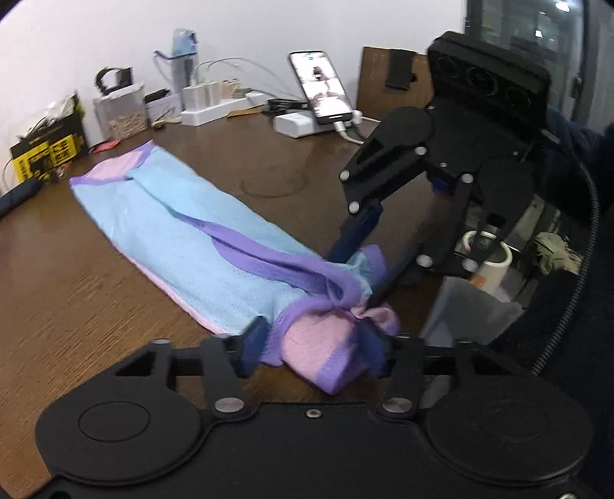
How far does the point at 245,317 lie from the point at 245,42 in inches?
36.78

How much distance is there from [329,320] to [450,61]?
0.17m

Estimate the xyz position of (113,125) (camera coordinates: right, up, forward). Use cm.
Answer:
(-46.0, 29.6, 49.0)

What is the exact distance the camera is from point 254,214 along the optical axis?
254mm

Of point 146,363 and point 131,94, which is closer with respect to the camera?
point 146,363

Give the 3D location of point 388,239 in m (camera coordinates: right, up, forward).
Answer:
(0.065, 0.013, 0.246)

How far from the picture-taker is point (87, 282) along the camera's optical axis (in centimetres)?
19.2

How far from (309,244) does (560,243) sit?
1.39m

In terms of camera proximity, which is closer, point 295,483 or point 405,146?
point 295,483

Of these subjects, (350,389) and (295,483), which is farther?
(350,389)

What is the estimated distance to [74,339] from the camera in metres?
0.15

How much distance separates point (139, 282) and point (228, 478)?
0.666 ft

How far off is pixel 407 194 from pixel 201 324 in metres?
0.25

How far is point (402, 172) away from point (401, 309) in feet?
0.31

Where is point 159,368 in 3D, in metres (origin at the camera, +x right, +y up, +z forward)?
(-0.046, -0.034, 0.071)

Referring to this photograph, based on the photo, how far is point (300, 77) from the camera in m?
0.42

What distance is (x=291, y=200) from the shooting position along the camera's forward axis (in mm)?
291

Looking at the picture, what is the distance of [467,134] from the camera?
16.7 centimetres

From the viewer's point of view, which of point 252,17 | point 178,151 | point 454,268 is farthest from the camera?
point 252,17

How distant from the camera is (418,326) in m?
0.18

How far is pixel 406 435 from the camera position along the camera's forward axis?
0.05 m

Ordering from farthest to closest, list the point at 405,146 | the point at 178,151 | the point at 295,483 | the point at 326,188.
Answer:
the point at 178,151
the point at 326,188
the point at 405,146
the point at 295,483

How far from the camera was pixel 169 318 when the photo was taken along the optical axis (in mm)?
174
